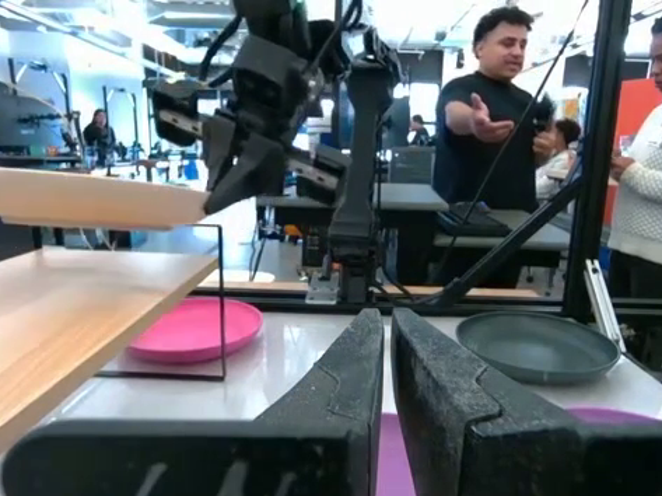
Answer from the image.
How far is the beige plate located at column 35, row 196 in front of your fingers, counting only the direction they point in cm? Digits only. 22.0
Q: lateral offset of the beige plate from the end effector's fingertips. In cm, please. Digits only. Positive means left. 23.3
